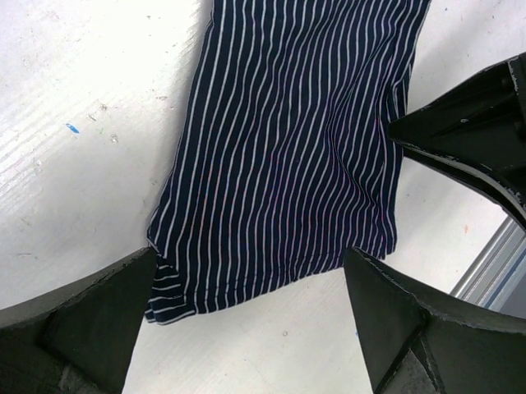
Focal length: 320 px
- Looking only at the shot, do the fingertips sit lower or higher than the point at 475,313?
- Higher.
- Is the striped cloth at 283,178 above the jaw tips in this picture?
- Yes.
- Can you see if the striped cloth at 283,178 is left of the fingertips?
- no
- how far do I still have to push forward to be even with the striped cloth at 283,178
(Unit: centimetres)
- 7 centimetres forward.
